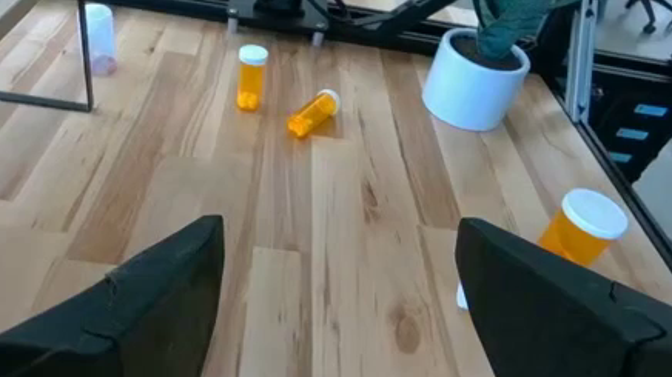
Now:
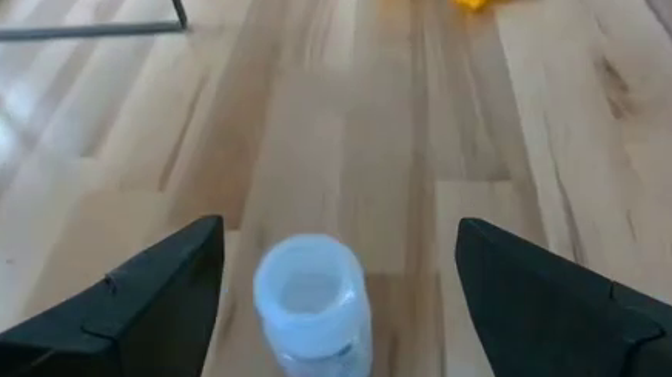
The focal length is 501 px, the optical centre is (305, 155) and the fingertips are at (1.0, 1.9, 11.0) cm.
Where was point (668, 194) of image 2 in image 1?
[381, 269]
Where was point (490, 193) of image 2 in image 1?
[285, 257]
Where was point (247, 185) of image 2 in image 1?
[128, 237]
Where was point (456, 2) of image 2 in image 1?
[289, 129]
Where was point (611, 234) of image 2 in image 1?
[346, 288]
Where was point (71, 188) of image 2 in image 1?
out of view
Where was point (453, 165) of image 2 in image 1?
[266, 237]
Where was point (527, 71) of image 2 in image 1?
[322, 184]
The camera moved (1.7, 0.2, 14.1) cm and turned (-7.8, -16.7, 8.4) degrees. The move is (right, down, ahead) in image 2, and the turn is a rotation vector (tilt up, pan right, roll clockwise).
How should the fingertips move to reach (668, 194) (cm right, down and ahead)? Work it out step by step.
In image 1: (381, 269)
Lens distortion: small
Corrected for the turn = (381, 269) rotated by (7.8, 16.7, -8.4) degrees = (551, 182)
Parallax in x = 551 − 668 = -117 px
Pixels from centre = 551 − 305 = 246 px
Depth = (focal length × move right − pixels from centre × move ahead) ÷ parallax = (501 × 1.7 − 246 × 14.1) ÷ (-117) = (851.7 − 3468.6) ÷ (-117) = -2616.9 ÷ (-117) = 22.4 cm
Right of the camera ≈ 16.4 cm
Down from the camera ≈ 1.8 cm
Offset = (right, down, depth) − fingertips = (16.4, 1.8, 22.4) − (1.0, 1.9, 11.0) = (15.4, -0.1, 11.4) cm
Between the fingers? no
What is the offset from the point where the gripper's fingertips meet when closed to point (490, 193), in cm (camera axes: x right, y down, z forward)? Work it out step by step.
In image 1: (285, 257)
Lens distortion: small
Corrected for the turn = (285, 257) rotated by (7.8, 16.7, -8.4) degrees = (443, 180)
Parallax in x = 443 − 490 = -47 px
Pixels from centre = 443 − 305 = 138 px
Depth = (focal length × move right − pixels from centre × move ahead) ÷ parallax = (501 × 1.7 − 138 × 14.1) ÷ (-47) = (851.7 − 1945.8) ÷ (-47) = -1094.1 ÷ (-47) = 23.3 cm
Right of the camera = (x − centre x) × depth ÷ focal length = (490 − 305) × 23.3 ÷ 501 = 8.6 cm
Down from the camera = (y − centre y) × depth ÷ focal length = (193 − 155) × 23.3 ÷ 501 = 1.8 cm
Offset = (right, down, depth) − fingertips = (8.6, 1.8, 23.3) − (1.0, 1.9, 11.0) = (7.6, -0.1, 12.3) cm
Between the fingers? no
